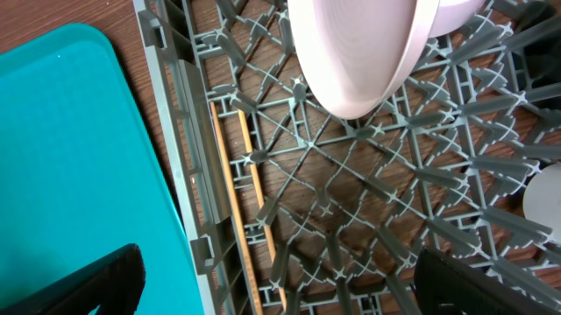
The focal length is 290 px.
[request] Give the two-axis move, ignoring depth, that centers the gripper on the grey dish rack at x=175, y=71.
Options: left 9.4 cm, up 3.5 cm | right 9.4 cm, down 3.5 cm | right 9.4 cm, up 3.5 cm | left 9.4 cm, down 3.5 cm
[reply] left 9.4 cm, up 3.5 cm
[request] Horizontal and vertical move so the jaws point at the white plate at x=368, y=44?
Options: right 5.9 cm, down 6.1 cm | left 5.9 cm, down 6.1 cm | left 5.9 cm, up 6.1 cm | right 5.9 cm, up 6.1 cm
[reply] right 5.9 cm, up 6.1 cm
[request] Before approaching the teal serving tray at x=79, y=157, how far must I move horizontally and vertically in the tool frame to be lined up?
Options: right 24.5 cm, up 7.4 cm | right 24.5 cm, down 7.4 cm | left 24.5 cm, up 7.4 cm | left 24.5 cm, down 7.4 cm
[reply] left 24.5 cm, down 7.4 cm
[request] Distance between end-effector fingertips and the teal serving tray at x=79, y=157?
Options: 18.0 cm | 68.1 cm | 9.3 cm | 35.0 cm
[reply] 35.0 cm
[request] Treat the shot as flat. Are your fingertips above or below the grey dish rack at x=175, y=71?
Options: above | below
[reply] below
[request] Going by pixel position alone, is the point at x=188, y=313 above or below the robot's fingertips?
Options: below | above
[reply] below
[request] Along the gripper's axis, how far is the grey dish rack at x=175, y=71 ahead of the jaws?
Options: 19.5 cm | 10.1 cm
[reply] 19.5 cm
